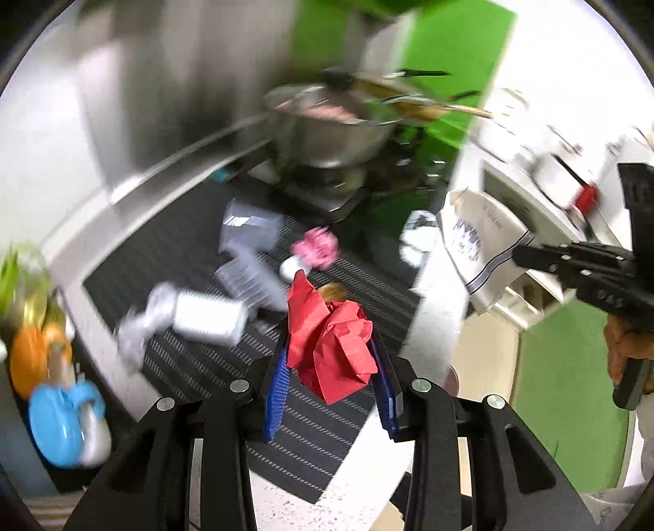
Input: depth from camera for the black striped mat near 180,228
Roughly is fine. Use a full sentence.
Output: The camera is separated from the black striped mat near 180,228 by 34 cm.
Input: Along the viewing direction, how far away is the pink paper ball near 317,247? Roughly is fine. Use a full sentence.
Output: The depth at the pink paper ball near 317,247 is 33 cm.
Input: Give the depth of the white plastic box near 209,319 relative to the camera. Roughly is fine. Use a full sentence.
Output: From the viewpoint of this photo, the white plastic box near 209,319 is 23 cm away.
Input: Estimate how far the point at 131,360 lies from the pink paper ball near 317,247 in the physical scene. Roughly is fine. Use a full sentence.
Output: Taking depth into account, the pink paper ball near 317,247 and the point at 131,360 are 27 cm apart.
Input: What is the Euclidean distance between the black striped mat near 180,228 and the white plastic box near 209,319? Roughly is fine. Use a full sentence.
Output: In the real scene, the black striped mat near 180,228 and the white plastic box near 209,319 are separated by 20 cm, point to point.
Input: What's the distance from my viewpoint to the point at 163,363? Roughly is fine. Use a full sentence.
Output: In this image, the depth of the point at 163,363 is roughly 23 cm.
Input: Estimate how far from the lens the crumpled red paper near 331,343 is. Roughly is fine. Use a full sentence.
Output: The photo places the crumpled red paper near 331,343 at a depth of 10 cm.
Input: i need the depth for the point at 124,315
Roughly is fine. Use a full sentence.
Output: From where the picture was taken, the point at 124,315 is about 25 cm away.
